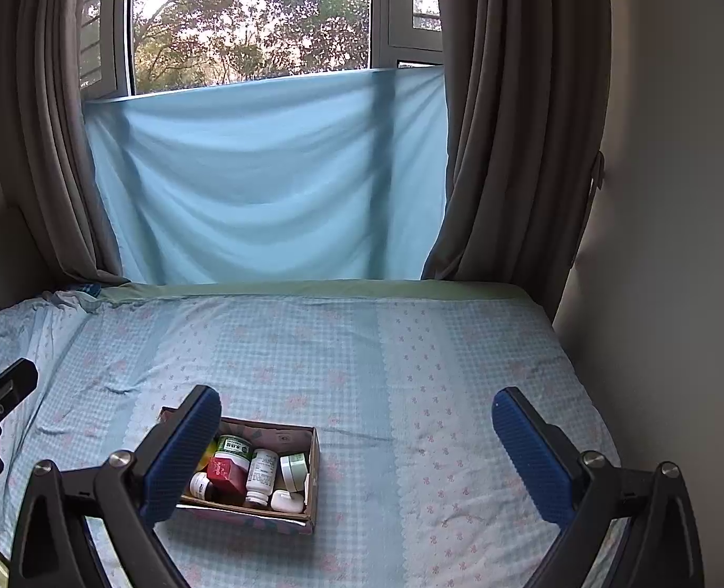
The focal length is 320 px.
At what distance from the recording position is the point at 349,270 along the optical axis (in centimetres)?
117.2

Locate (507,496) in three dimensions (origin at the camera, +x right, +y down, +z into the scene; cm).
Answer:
(27.1, 37.2, 46.8)

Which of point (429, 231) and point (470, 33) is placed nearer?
point (470, 33)

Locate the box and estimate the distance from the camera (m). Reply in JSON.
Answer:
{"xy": [313, 465], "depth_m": 0.450}

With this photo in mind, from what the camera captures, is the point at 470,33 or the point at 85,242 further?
the point at 85,242

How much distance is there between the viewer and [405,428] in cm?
59.7

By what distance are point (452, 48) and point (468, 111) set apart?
6.68 inches

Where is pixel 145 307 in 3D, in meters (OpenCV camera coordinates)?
(-0.668, 0.041, 0.837)

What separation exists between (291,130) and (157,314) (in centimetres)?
68.1

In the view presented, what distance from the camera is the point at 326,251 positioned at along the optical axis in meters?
1.125

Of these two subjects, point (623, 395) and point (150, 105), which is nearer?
point (623, 395)

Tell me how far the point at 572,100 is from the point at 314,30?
0.737 m

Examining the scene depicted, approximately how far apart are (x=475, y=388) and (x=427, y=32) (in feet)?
3.151

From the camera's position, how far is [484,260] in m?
0.931

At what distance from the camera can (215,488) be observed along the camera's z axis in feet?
1.455

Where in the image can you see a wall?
(669,255)

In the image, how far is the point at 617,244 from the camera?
672 mm

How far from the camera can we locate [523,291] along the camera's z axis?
940 millimetres

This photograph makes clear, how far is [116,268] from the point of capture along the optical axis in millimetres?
1028
